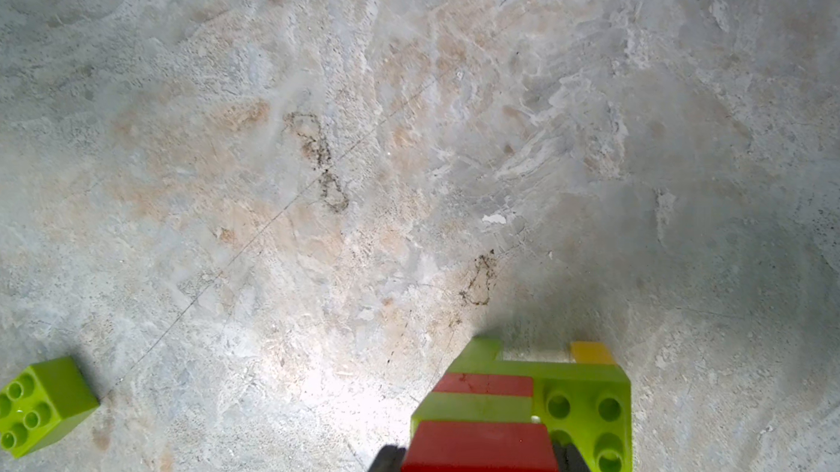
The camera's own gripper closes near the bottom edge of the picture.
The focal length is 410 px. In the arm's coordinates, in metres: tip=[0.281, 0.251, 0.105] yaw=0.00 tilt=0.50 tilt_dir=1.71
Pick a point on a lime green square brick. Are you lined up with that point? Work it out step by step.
Lime green square brick: at (45, 401)
Where the gripper would land: (474, 467)
Error right in the picture ≈ -0.221 m
Error up in the picture ≈ -0.023 m, ignoring height (the point only appears above the landing spot because of the viewpoint)
Picture right, in the arm's axes = (cos(yaw), sin(yaw)) = (cos(0.00), sin(0.00)) = (1.000, 0.000)
Picture up, in the arm's axes = (-sin(yaw), cos(yaw)) = (0.000, 1.000)
Move = error right · picture right + error up · picture up = -0.221 · (1.000, 0.000) + (-0.023) · (0.000, 1.000) = (-0.221, -0.023) m
Target = tip + move = (0.281, 0.251) + (-0.221, -0.023) = (0.060, 0.228) m
Length of the move = √((-0.221)² + (-0.023)²) = 0.222 m
Lined up (within 0.02 m)? 0.222 ≥ 0.02, so no
